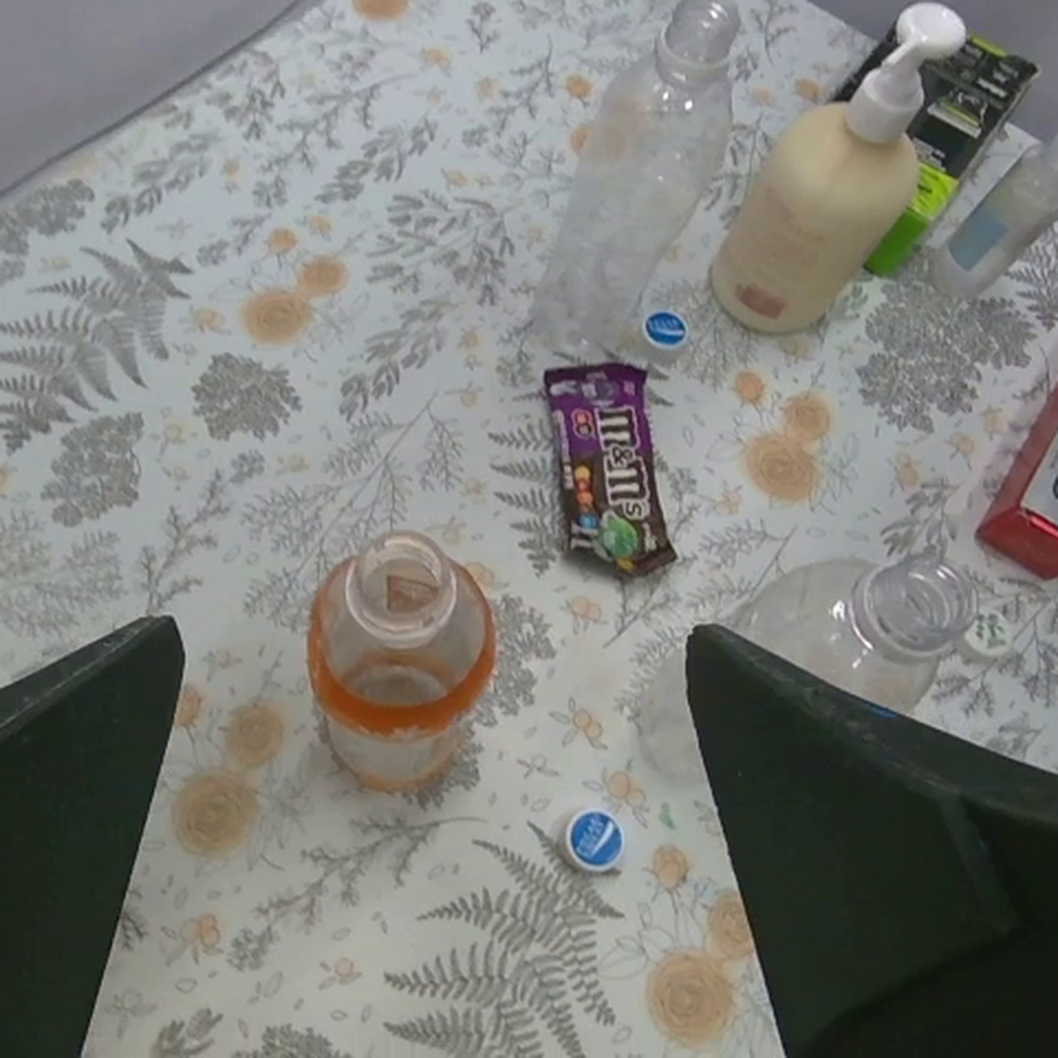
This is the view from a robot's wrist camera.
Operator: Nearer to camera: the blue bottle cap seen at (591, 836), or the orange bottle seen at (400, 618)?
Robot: orange bottle
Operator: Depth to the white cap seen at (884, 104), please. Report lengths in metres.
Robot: 0.415
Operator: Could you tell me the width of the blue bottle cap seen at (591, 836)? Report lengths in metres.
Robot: 0.028
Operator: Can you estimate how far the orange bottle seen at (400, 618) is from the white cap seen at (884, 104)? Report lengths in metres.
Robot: 0.370
